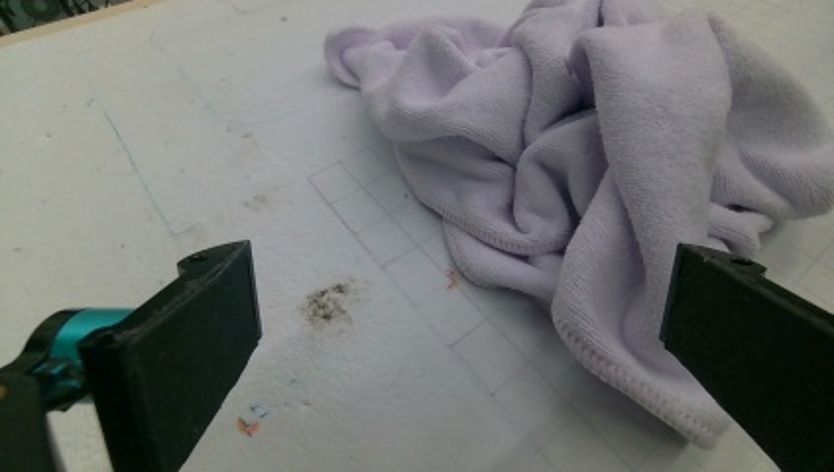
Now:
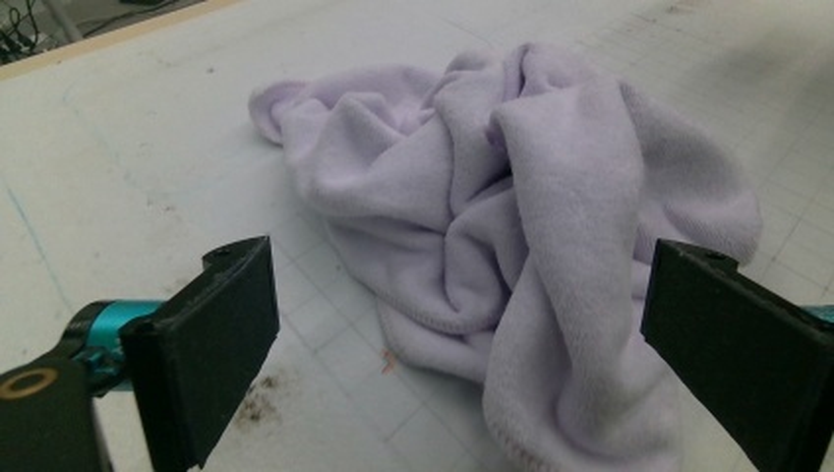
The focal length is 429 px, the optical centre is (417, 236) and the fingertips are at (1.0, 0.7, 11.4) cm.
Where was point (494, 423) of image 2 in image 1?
[564, 325]
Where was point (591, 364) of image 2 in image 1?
[666, 270]
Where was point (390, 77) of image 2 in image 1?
[460, 27]
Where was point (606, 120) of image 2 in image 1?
[695, 45]
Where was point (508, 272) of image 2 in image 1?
[578, 197]
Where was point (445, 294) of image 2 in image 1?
[513, 219]
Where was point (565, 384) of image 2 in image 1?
[634, 300]
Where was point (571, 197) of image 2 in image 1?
[657, 112]
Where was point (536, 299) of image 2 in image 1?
[612, 212]
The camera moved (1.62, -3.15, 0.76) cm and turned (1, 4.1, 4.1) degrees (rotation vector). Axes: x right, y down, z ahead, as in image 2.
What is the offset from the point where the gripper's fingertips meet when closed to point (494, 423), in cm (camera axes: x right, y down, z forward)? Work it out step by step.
Same point in image 1: (564, 325)
Lens distortion: small
Without the rotation = (564, 325) rotated by (-1, -4.1, -4.1) degrees = (537, 321)
Shift in y = 321 - 423 = -102 px
Pixels from centre = 321 - 236 = 85 px
Depth = (focal length * move down - pixels from centre * move ahead) / shift = (429 * (-3.15) - 85 * 0.76) / (-102) = (-1351.35 - 64.6) / (-102) = -1415.95 / (-102) = 13.9 cm
Right of the camera = (x - centre x) * depth / focal length = (494 - 417) * 13.9 / 429 = 2.5 cm
Down from the camera = (y - centre y) * depth / focal length = (423 - 236) * 13.9 / 429 = 6.1 cm
From the fingertips = (right, down, depth) - fingertips = (2.5, 6.1, 13.9) - (1.0, 0.7, 11.4) = (1.5, 5.4, 2.5) cm
Is that point where the fingertips would close? no
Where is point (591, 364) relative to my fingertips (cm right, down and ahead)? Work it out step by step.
Same point in image 1: (666, 270)
Lens distortion: small
Without the rotation = (666, 270) rotated by (-1, -4.1, -4.1) degrees = (629, 260)
Shift in y = 260 - 364 = -104 px
Pixels from centre = 260 - 236 = 24 px
Depth = (focal length * move down - pixels from centre * move ahead) / shift = (429 * (-3.15) - 24 * 0.76) / (-104) = (-1351.35 - 18.24) / (-104) = -1369.59 / (-104) = 13.2 cm
Right of the camera = (x - centre x) * depth / focal length = (591 - 417) * 13.2 / 429 = 5.4 cm
Down from the camera = (y - centre y) * depth / focal length = (364 - 236) * 13.2 / 429 = 3.9 cm
From the fingertips = (right, down, depth) - fingertips = (5.4, 3.9, 13.2) - (1.0, 0.7, 11.4) = (4.4, 3.2, 1.8) cm
Is that point where the fingertips would close? no
